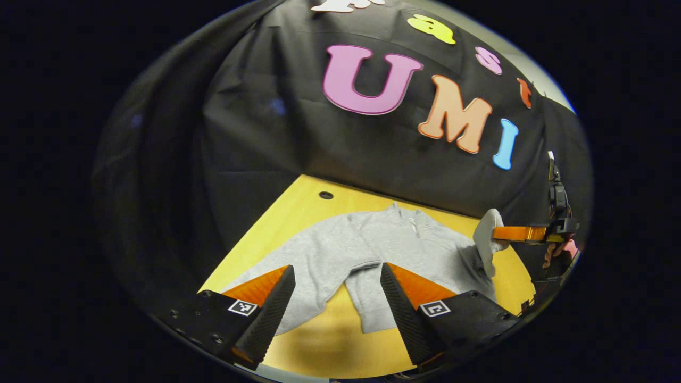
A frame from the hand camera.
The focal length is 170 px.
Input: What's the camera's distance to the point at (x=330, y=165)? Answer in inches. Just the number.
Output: 26.0
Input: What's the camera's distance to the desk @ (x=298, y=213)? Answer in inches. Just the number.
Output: 19.2
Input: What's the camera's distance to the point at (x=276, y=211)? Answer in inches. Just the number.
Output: 18.5
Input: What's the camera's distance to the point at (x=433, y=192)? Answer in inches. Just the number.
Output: 25.6
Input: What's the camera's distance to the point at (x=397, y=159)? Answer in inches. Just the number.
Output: 23.8
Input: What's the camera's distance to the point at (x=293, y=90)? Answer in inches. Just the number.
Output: 18.9
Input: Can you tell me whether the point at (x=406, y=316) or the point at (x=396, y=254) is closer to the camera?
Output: point at (x=406, y=316)
